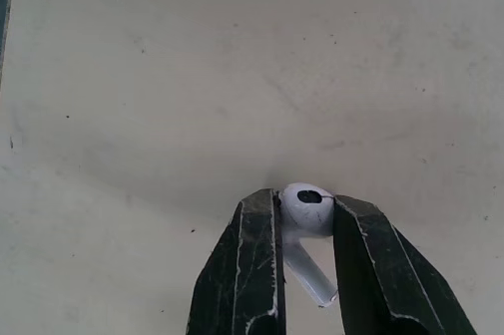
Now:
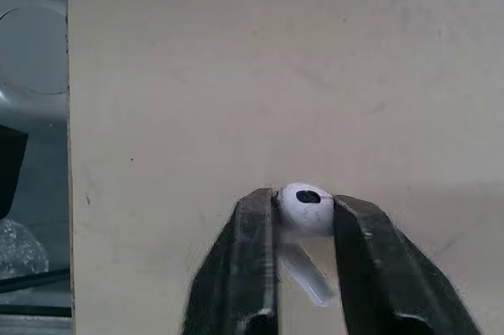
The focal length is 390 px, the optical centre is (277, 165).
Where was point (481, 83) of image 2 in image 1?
[440, 156]
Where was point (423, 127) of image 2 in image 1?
[370, 177]
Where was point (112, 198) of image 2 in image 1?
[39, 149]
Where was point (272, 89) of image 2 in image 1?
[237, 91]
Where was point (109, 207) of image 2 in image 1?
[34, 157]
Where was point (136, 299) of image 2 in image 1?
[46, 248]
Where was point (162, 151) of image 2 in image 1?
[103, 116]
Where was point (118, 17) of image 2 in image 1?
out of view
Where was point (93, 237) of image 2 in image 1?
[11, 181]
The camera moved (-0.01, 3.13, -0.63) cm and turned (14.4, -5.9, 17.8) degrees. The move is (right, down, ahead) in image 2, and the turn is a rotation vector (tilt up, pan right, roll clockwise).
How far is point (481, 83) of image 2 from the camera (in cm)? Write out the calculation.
Same point in image 1: (440, 156)
Lens distortion: small
Corrected for the turn = (440, 156) rotated by (-14.4, 5.9, -17.8) degrees = (495, 196)
Disparity in y = 196 − 83 = 113 px
Pixels from centre = 196 − 165 = 31 px
Depth = (focal length × move down − pixels from centre × move ahead) / disparity = (390 × 3.13 − 31 × (-0.63)) / 113 = (1220.7 − (-19.53)) / 113 = 1240.23 / 113 = 11.0 cm
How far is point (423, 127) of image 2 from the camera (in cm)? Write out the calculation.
Same point in image 1: (370, 177)
Lens distortion: small
Corrected for the turn = (370, 177) rotated by (-14.4, 5.9, -17.8) degrees = (432, 240)
Disparity in y = 240 − 127 = 113 px
Pixels from centre = 240 − 165 = 75 px
Depth = (focal length × move down − pixels from centre × move ahead) / disparity = (390 × 3.13 − 75 × (-0.63)) / 113 = (1220.7 − (-47.25)) / 113 = 1267.95 / 113 = 11.2 cm
